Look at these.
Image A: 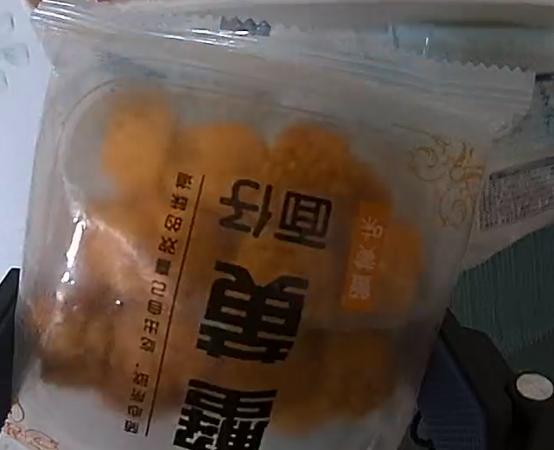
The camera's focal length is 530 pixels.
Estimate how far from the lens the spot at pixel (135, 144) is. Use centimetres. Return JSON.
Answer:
{"value_cm": 9}
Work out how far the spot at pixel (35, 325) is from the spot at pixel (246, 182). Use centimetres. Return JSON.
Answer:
{"value_cm": 5}
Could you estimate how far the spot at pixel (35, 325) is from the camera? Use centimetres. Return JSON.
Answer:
{"value_cm": 9}
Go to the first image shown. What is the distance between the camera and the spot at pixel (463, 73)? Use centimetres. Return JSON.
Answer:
{"value_cm": 10}
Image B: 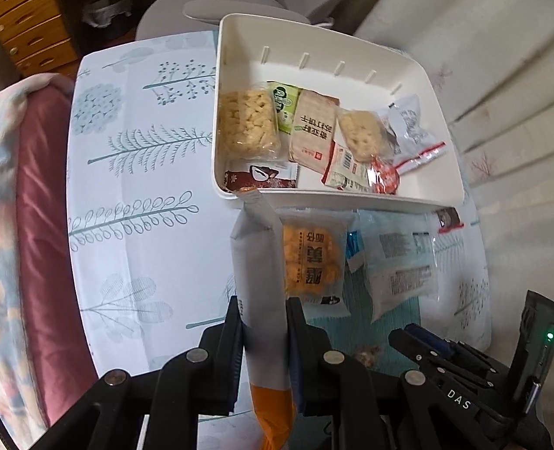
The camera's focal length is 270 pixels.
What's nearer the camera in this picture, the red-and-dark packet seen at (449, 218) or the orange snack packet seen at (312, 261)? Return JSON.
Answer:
{"value": "orange snack packet"}
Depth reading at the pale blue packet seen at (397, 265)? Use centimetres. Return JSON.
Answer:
{"value_cm": 29}
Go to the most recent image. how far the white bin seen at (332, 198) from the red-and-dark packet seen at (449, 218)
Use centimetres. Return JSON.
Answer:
{"value_cm": 25}
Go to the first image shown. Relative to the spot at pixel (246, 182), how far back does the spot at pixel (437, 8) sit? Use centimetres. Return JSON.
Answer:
{"value_cm": 12}
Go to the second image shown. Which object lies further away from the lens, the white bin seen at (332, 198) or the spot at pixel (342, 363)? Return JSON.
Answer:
{"value": "white bin seen at (332, 198)"}
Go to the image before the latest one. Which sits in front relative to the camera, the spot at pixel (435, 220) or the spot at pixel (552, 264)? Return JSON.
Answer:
{"value": "spot at pixel (435, 220)"}
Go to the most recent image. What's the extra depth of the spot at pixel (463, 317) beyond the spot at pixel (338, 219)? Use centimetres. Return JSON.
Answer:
{"value_cm": 8}
